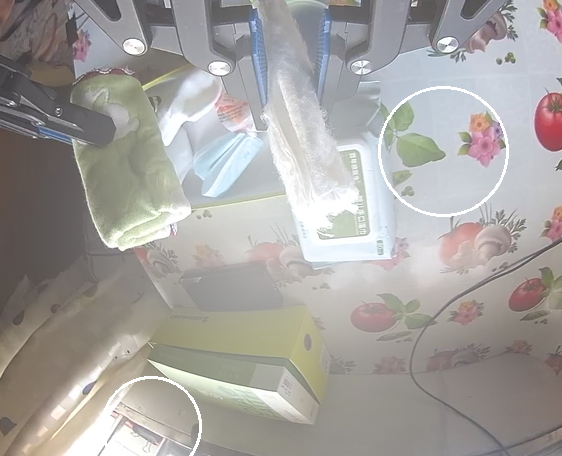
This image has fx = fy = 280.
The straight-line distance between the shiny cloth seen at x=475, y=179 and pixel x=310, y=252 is 19.3 cm.
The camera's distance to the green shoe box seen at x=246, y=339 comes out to 37.2 cm.
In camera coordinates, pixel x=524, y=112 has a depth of 18.9 cm.
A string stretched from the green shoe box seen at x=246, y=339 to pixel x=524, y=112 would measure 44.1 cm.
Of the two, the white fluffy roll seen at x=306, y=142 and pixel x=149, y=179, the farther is pixel x=149, y=179.
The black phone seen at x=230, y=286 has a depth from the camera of 40.8 cm.
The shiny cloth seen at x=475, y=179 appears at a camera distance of 24.3 cm.
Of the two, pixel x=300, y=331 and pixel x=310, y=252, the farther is pixel x=300, y=331.
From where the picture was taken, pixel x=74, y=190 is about 79.6 cm away.
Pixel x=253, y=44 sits 6.6 cm from the camera.
